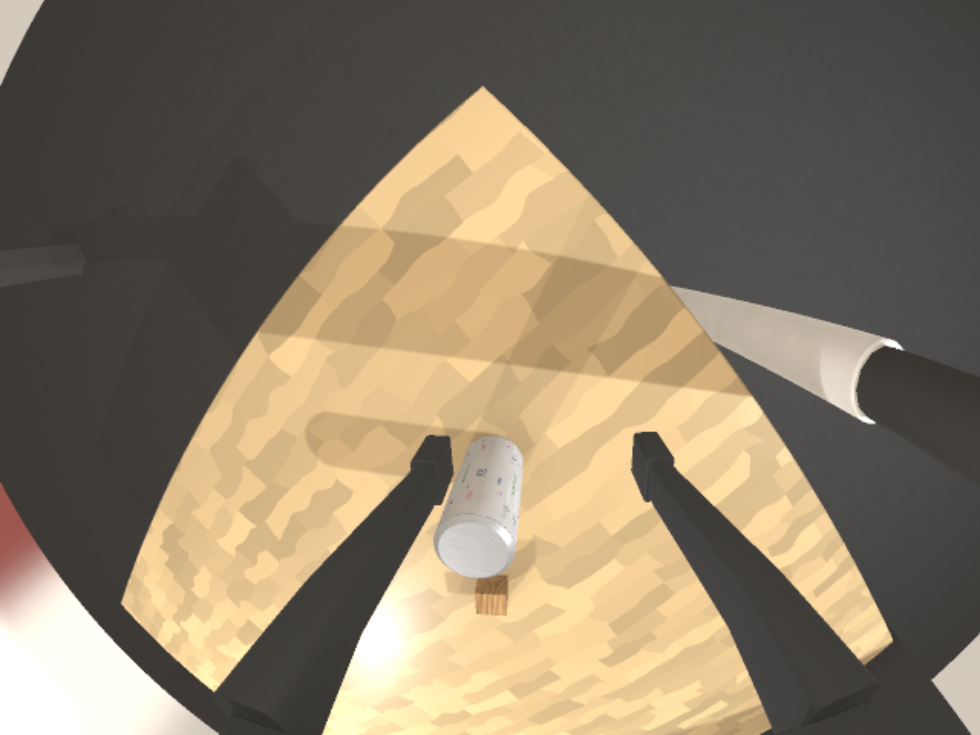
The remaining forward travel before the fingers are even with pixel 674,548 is 8 in.
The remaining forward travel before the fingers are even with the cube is 7 in.
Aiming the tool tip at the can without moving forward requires 1 in to the left and 3 in down.
